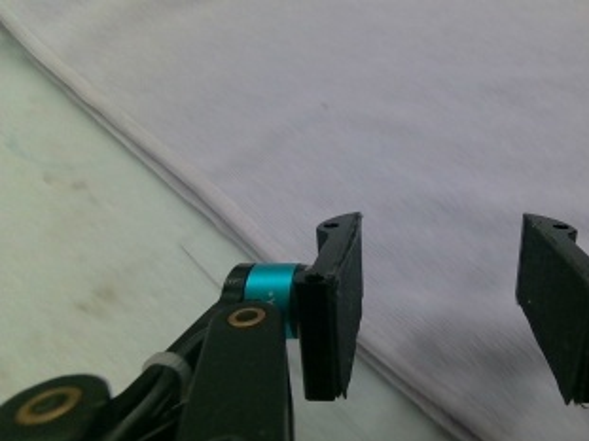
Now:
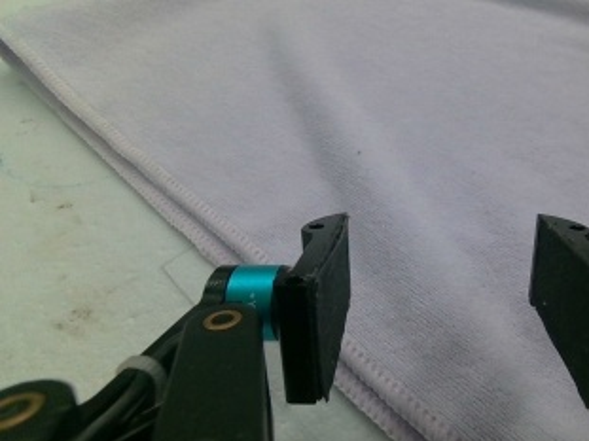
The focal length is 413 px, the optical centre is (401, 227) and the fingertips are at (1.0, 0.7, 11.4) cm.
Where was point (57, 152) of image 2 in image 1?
[67, 130]
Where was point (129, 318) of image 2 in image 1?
[151, 298]
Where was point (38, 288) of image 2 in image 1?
[59, 270]
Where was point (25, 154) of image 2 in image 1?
[36, 133]
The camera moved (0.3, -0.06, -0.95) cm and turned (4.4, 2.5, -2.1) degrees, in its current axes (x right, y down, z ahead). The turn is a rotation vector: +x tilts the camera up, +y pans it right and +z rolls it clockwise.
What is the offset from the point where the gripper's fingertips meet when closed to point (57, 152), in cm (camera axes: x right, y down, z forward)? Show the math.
In image 1: (67, 130)
Lens distortion: small
Corrected for the turn = (67, 130) rotated by (-4.4, -2.5, 2.1) degrees = (45, 147)
Parallax in x = 45 - 57 = -12 px
Pixels from centre = 45 - 401 = -356 px
Depth = (focal length · move right - pixels from centre · move ahead) / parallax = (413 · 0.3 - (-356) · (-0.95)) / (-12) = (123.9 - 338.2) / (-12) = -214.3 / (-12) = 17.9 cm
Right of the camera ≈ -15.1 cm
Down from the camera ≈ -3.3 cm
Offset = (right, down, depth) - fingertips = (-15.1, -3.3, 17.9) - (1.0, 0.7, 11.4) = (-16.1, -4.0, 6.5) cm
Between the fingers? no
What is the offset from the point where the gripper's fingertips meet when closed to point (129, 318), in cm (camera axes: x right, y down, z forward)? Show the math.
In image 1: (151, 298)
Lens distortion: small
Corrected for the turn = (151, 298) rotated by (-4.4, -2.5, 2.1) degrees = (118, 324)
Parallax in x = 118 - 129 = -11 px
Pixels from centre = 118 - 401 = -283 px
Depth = (focal length · move right - pixels from centre · move ahead) / parallax = (413 · 0.3 - (-283) · (-0.95)) / (-11) = (123.9 - 268.85) / (-11) = -144.95 / (-11) = 13.2 cm
Right of the camera = (x - centre x) · depth / focal length = (129 - 401) · 13.2 / 413 = -8.7 cm
Down from the camera = (y - centre y) · depth / focal length = (318 - 227) · 13.2 / 413 = 2.9 cm
Offset = (right, down, depth) - fingertips = (-8.7, 2.9, 13.2) - (1.0, 0.7, 11.4) = (-9.7, 2.2, 1.8) cm
Between the fingers? no
